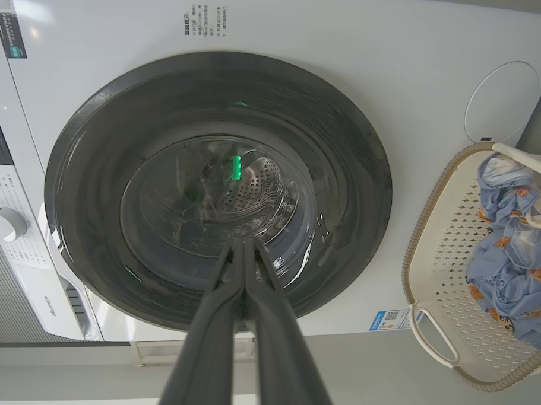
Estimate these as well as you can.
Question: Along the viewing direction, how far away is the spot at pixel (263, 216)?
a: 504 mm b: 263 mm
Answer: a

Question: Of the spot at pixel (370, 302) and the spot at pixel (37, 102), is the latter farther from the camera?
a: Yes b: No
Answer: b

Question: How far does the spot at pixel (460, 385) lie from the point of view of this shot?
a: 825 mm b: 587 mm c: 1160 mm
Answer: b

